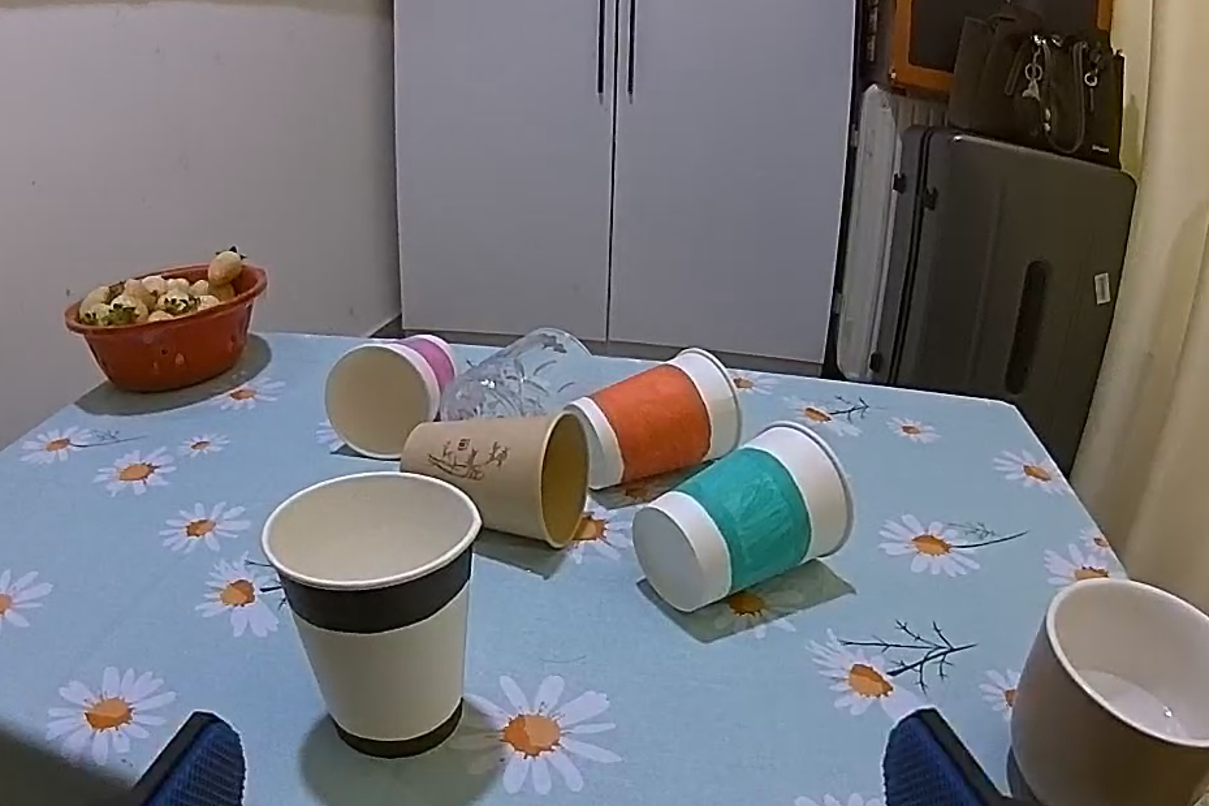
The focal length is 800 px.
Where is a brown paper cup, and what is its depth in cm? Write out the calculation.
Position in the image: (519, 468)
Opposite edges: (492, 419), (500, 531)
Apparent size = √((500 − 492)² + (531 − 419)²) = 112 px
Real size ≈ 5.7 cm
Distance = focal length × real size / apparent size = 800 × 5.7 / 112 = 40.7 cm
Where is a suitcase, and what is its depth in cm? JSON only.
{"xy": [1005, 262], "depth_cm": 108.1}
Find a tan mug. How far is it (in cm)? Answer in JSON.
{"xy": [1099, 727], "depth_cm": 21.8}
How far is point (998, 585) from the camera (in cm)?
39.3
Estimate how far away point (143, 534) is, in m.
0.429
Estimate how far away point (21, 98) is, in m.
0.696
